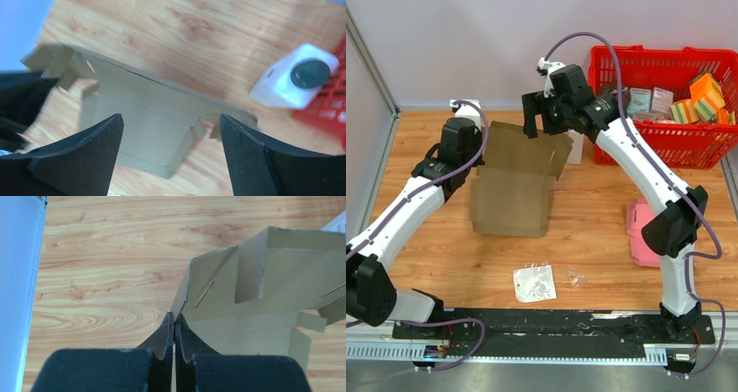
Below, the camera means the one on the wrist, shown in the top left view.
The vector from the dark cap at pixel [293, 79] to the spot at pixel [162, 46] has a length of 295 mm.
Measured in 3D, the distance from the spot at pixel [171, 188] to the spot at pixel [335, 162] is 421 mm.
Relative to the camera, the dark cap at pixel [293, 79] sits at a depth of 207 mm.
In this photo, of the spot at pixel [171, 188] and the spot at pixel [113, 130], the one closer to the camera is the spot at pixel [113, 130].
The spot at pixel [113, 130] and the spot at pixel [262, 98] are 272 mm apart.
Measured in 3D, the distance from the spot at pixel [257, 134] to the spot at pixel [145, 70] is 367 mm.
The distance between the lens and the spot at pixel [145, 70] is 435 mm.
